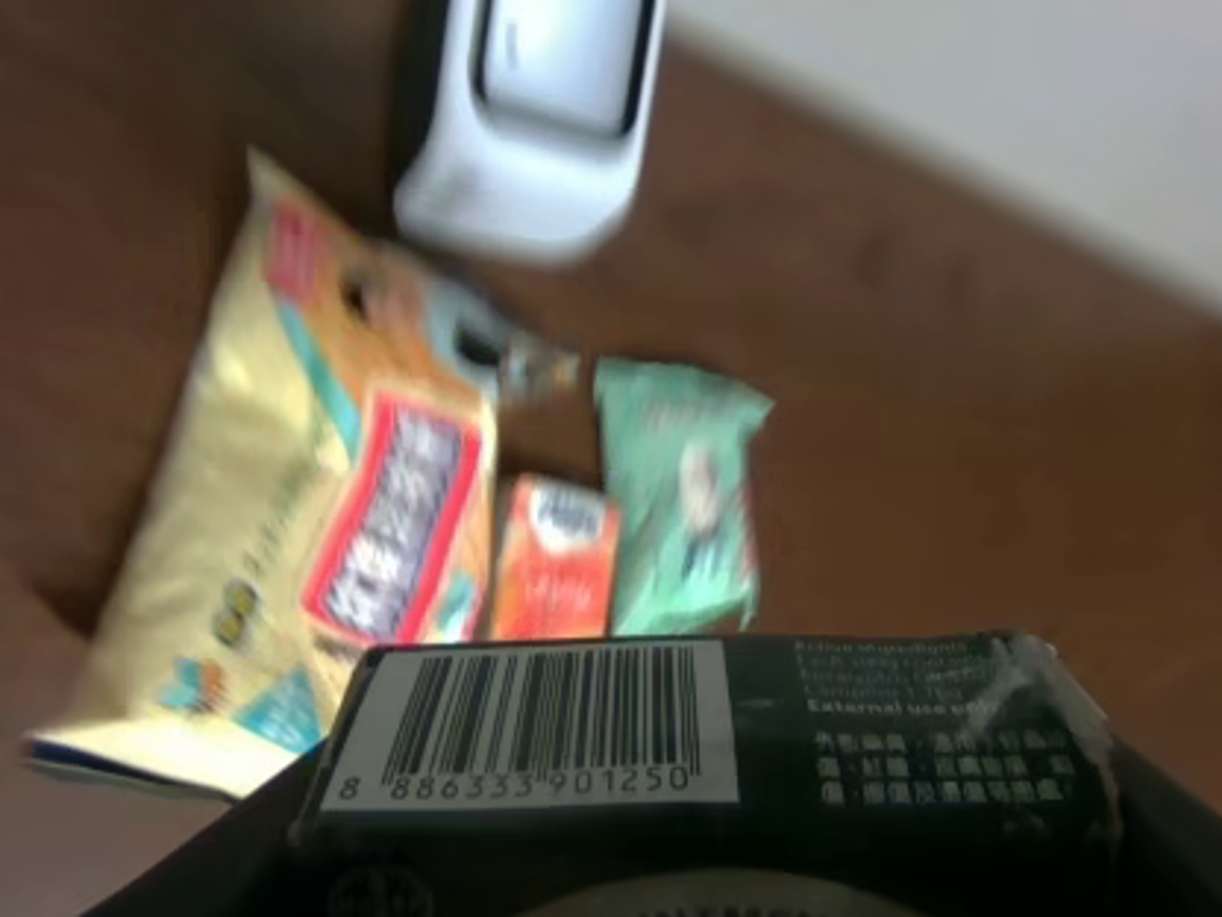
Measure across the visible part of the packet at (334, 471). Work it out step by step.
Physical size ≈ 17.0 cm
Edges: (215, 788), (413, 263)
Size in pixels = sqrt((413 - 215)^2 + (788 - 263)^2) = 561 px
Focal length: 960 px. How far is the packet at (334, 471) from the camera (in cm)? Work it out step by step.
Depth = focal length * physical size / size in pixels = 960 * 17.0 / 561 = 29.1 cm
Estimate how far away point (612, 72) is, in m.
0.376
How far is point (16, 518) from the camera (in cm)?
29.2
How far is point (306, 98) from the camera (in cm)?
36.7
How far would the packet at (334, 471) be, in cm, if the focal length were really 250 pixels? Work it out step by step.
Depth = focal length * physical size / size in pixels = 250 * 17.0 / 561 = 7.6 cm
